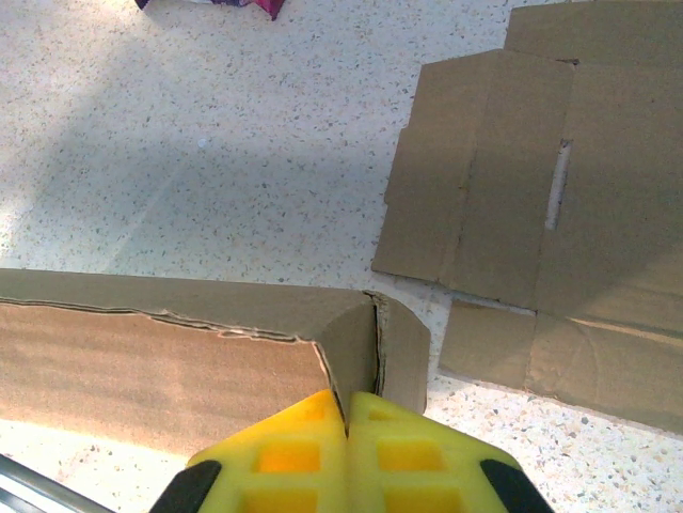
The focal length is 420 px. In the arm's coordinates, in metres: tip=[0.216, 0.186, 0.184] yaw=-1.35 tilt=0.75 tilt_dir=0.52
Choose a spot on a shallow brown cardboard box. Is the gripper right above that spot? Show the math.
Shallow brown cardboard box: at (587, 75)
Where the gripper would land: (423, 384)
Offset right in the picture ≈ 0.117 m
Offset up in the picture ≈ 0.191 m
Picture right, in the arm's axes = (cos(yaw), sin(yaw)) = (cos(-1.35), sin(-1.35)) = (0.219, -0.976)
Picture up, in the arm's axes = (-sin(yaw), cos(yaw)) = (0.976, 0.219)
Move = offset right * picture right + offset up * picture up = 0.117 * (0.219, -0.976) + 0.191 * (0.976, 0.219) = (0.212, -0.072) m
Target = tip + move = (0.216, 0.186) + (0.212, -0.072) = (0.428, 0.114) m
Distance to move = sqrt(0.212^2 + (-0.072)^2) = 0.224 m
Lined up (within 0.02 m)? 0.224 >= 0.02, so no
